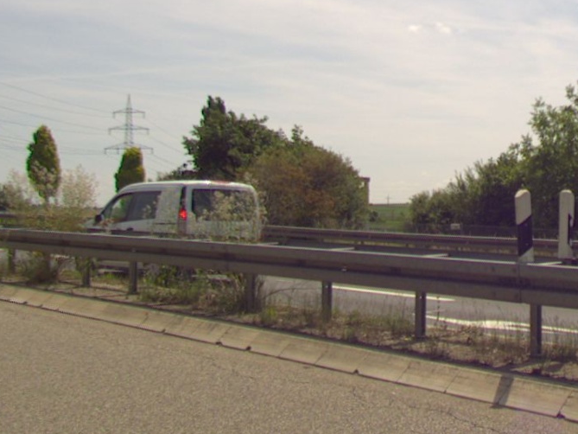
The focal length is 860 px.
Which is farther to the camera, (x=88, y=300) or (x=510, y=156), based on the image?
(x=510, y=156)

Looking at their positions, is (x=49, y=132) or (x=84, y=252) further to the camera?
(x=49, y=132)

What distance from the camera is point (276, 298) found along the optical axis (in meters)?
9.80

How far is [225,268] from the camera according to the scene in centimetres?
943

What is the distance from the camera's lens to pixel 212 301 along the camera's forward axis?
33.9ft

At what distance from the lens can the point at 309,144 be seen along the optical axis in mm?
39071

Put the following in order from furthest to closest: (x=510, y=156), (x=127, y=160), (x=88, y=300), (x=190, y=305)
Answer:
(x=127, y=160), (x=510, y=156), (x=88, y=300), (x=190, y=305)

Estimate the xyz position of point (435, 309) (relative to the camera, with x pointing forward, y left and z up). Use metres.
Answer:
(11.78, -2.01, -1.25)

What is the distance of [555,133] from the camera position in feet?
125

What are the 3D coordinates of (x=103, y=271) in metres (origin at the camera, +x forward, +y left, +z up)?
(13.94, 2.69, -0.78)

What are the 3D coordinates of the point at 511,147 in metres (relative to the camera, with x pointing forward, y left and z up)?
(41.67, -11.03, 3.33)

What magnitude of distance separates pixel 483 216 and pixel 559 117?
35.2ft

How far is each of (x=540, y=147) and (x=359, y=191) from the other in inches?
354

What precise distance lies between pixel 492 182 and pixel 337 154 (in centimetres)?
1494

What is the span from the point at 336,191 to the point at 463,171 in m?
17.1

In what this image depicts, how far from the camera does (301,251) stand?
27.5 feet

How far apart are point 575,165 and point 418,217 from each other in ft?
40.1

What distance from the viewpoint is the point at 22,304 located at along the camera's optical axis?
12.2m

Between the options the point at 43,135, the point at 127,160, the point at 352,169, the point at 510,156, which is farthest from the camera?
the point at 127,160

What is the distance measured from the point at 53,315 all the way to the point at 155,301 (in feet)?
3.76

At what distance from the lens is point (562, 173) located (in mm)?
38925

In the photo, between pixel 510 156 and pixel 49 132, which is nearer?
pixel 510 156

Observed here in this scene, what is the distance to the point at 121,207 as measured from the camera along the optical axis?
1651 centimetres
